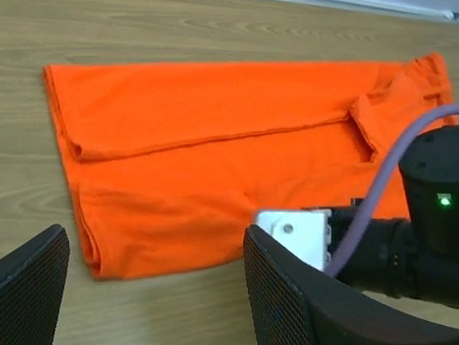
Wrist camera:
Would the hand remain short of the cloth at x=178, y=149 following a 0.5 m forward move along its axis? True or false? False
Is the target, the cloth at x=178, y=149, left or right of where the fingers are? Right
